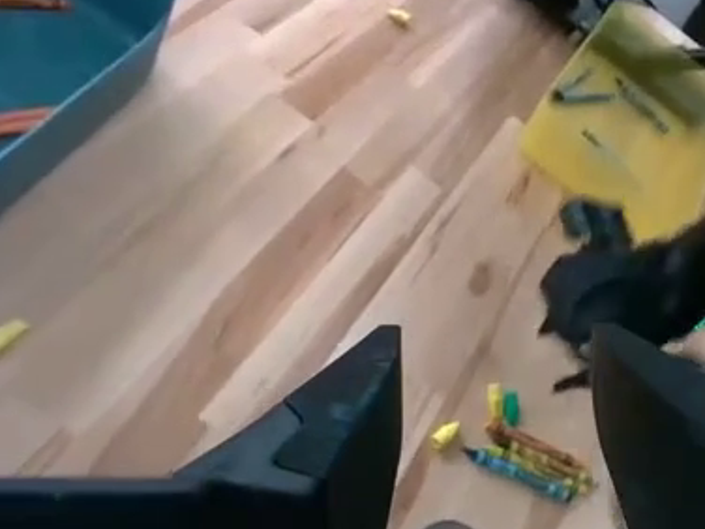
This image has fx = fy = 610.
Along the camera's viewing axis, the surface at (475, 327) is 49.1 centimetres out.
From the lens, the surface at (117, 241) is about 43.9 centimetres away.
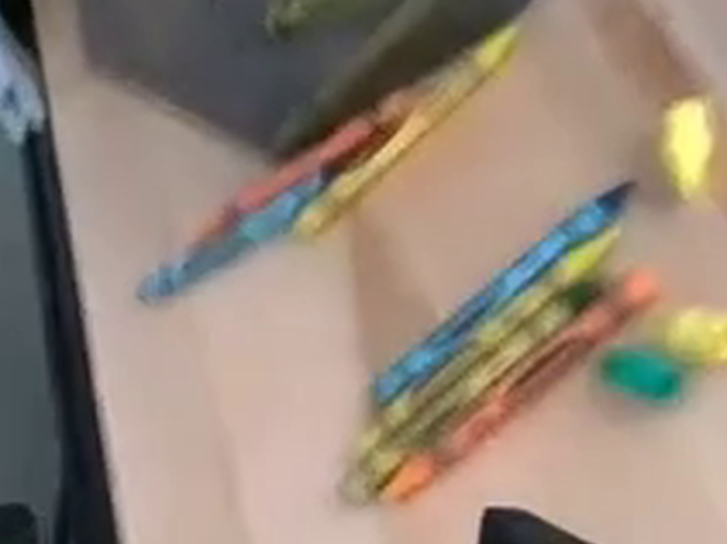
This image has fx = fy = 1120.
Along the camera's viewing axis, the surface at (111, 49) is 48.9 centimetres out.
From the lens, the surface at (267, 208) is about 39.5 centimetres away.
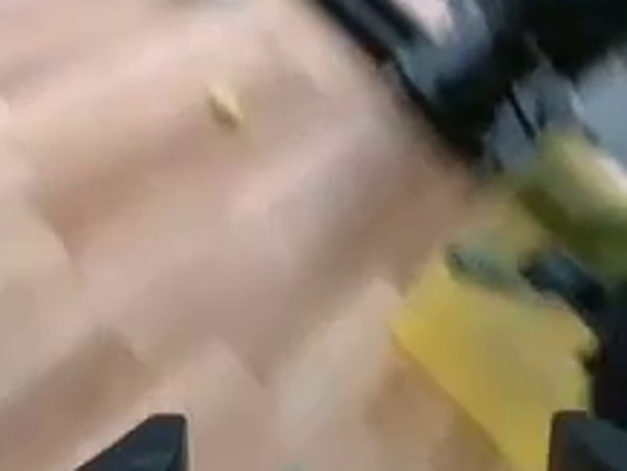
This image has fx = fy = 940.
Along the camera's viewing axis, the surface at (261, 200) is 60.2 centimetres out.
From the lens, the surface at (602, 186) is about 74.3 centimetres away.
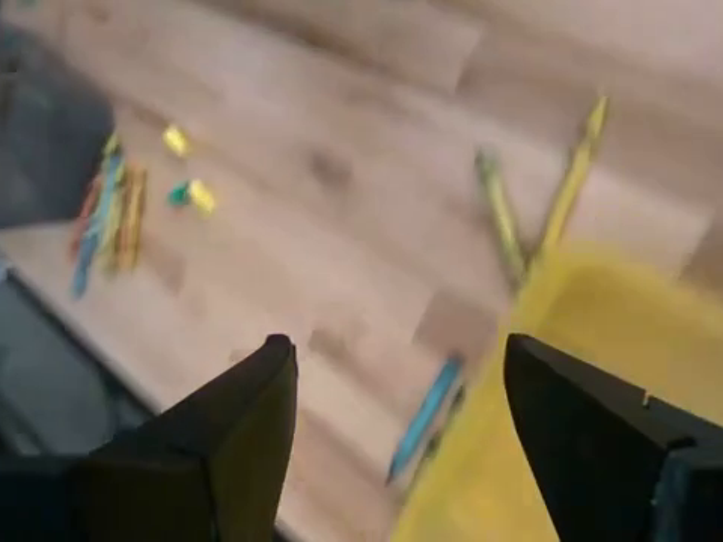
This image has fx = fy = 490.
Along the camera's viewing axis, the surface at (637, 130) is 23.4 centimetres out.
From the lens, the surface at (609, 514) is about 6.9 centimetres away.
